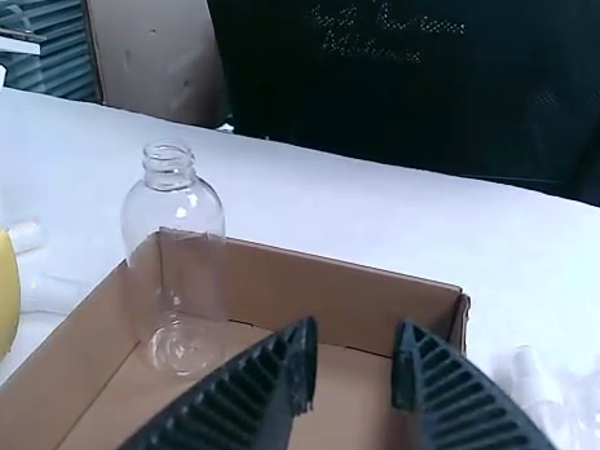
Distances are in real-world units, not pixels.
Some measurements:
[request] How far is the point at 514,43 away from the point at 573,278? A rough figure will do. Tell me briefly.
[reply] Straight line: 30 centimetres.
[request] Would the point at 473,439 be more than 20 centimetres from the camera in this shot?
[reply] no
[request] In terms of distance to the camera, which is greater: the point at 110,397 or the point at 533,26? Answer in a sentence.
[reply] The point at 533,26, it's more distant.
